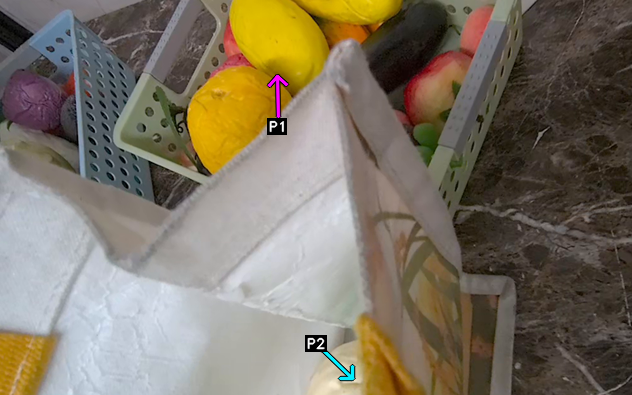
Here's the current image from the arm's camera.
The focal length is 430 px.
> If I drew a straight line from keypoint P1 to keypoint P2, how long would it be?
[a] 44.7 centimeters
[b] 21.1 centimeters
b
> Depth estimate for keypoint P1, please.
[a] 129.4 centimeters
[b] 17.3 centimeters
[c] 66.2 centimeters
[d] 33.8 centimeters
d
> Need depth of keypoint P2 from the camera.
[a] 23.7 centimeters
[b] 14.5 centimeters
a
